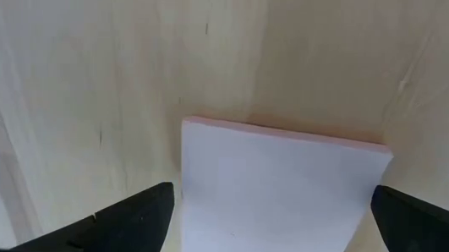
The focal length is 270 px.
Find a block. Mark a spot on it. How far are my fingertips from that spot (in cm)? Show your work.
Where the fingertips would meet: at (273, 198), depth ≈ 11.0 cm
Block: at (281, 199), depth ≈ 11.5 cm
Ahead = object depth - fingertip depth = 11.5 - 11.0 = 0.5 cm
Right of the fingertips ≈ 0.4 cm
Down from the fingertips ≈ 0.1 cm
Straight-line distance = √(ahead² + right² + down²) = √(0.5² + 0.4² + 0.1²) = 0.6 cm
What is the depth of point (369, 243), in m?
0.132
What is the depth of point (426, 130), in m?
0.099
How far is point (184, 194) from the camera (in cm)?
11.8
